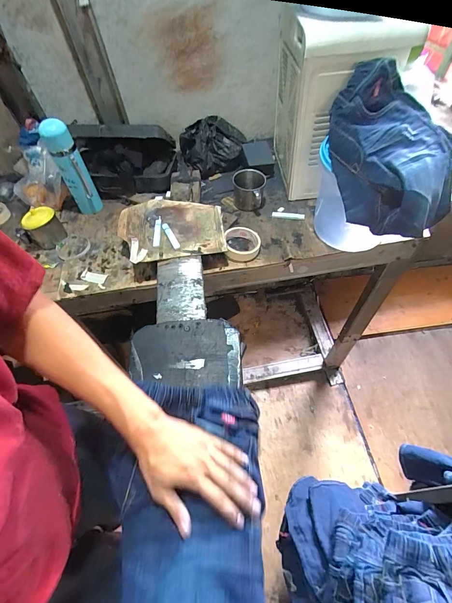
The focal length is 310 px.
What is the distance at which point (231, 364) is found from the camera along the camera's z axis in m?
0.536

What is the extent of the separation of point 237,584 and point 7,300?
43.1 centimetres

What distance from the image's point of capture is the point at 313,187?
78.1 centimetres

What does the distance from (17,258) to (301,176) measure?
2.219 ft

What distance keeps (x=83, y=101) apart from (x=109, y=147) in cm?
25.5

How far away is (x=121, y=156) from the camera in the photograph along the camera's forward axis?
2.521 feet

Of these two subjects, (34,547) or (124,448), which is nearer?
(34,547)

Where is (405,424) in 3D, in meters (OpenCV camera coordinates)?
(0.741, 0.510, 1.270)

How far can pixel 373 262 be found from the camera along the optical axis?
2.585ft

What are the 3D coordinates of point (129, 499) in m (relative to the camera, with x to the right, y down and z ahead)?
(-0.137, 0.280, 0.434)

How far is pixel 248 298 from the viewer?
154.5 centimetres

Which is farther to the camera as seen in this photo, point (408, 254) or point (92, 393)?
point (408, 254)

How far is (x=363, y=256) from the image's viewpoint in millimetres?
761

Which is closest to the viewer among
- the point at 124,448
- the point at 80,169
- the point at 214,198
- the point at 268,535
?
the point at 124,448

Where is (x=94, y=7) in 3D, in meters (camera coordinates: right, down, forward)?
(-0.307, -0.686, 0.716)

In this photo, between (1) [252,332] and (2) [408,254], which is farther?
(1) [252,332]

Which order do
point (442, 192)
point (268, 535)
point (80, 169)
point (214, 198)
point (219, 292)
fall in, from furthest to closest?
point (219, 292)
point (268, 535)
point (214, 198)
point (80, 169)
point (442, 192)

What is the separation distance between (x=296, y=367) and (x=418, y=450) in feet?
1.774

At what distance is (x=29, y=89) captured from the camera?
2.586 feet

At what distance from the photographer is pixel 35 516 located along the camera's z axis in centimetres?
34.1

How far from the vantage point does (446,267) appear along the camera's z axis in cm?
167.7

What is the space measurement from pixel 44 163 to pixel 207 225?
0.499m

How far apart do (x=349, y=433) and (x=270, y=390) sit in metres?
0.362
